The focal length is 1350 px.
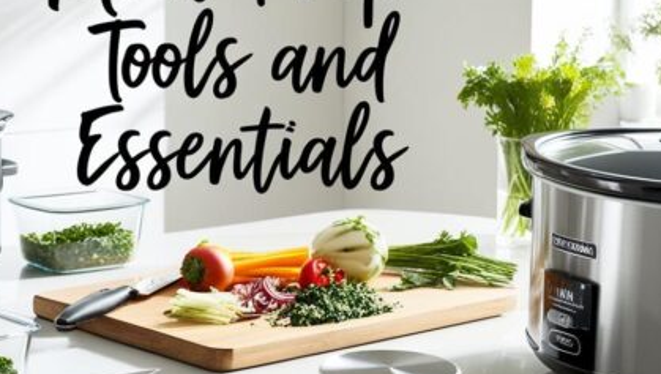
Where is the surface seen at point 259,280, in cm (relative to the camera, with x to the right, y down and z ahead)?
(-10, 13, 192)

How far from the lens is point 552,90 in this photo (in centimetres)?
230

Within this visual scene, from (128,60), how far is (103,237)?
1.79 m

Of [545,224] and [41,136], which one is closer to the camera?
[545,224]

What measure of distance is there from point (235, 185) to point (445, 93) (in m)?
0.86

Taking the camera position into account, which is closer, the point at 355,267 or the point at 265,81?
the point at 355,267

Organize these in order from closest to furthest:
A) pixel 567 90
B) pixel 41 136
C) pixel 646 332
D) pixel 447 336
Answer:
1. pixel 646 332
2. pixel 447 336
3. pixel 567 90
4. pixel 41 136

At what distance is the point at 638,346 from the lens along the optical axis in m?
1.44

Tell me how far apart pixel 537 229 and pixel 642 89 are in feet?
10.3

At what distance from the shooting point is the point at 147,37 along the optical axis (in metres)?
3.89

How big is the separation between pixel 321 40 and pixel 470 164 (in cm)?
80

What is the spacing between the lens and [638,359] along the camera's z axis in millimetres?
1440

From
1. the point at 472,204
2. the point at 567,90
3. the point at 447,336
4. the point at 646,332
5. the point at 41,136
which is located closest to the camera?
the point at 646,332

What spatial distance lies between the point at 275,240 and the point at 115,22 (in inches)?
61.2

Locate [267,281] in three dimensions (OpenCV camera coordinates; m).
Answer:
(-0.09, 0.13, 1.89)

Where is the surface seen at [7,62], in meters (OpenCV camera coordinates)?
(-0.86, -0.33, 3.55)

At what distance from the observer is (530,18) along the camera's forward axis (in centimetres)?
460

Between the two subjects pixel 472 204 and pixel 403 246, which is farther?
pixel 472 204

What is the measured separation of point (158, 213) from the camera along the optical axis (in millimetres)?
3949

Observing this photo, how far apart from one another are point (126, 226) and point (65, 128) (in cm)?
166

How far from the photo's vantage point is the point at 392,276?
2.04 metres

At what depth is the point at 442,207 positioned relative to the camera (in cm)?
501

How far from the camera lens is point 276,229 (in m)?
2.51
